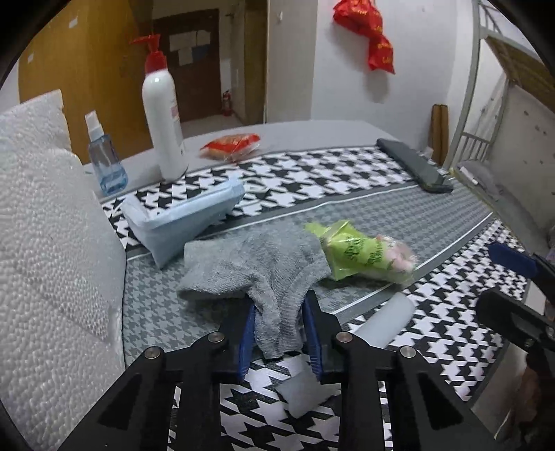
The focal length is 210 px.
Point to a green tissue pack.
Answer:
(361, 257)

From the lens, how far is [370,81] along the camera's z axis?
104.6 centimetres

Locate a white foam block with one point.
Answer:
(49, 222)

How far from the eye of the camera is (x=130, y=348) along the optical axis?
0.110m

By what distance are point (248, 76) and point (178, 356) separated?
9.253ft

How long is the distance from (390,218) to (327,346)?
0.178 metres

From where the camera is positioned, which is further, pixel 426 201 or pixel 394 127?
pixel 394 127

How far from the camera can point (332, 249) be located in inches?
5.30

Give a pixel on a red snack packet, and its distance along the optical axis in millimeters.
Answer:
(231, 144), 272 millimeters

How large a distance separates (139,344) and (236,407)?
7.9cm

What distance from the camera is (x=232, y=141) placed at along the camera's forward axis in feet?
0.908

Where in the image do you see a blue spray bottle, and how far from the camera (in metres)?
(104, 160), 0.205 metres

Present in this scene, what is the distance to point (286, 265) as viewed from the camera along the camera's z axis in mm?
116

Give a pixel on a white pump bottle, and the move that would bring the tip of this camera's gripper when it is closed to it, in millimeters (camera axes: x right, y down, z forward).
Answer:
[163, 111], offset (-131, -182, 52)

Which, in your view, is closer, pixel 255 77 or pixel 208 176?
pixel 208 176

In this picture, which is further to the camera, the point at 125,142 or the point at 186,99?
the point at 186,99

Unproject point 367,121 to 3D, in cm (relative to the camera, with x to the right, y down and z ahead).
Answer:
(64.3, -87.5, 129.0)

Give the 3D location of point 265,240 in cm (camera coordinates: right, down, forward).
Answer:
(-0.8, -0.1, 12.1)

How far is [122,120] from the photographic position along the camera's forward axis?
3.727 ft

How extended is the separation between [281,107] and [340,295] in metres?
1.733

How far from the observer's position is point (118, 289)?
0.130 m

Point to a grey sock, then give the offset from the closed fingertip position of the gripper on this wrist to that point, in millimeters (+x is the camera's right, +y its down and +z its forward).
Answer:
(257, 271), offset (-11, -19, -20)

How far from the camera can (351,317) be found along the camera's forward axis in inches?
5.32
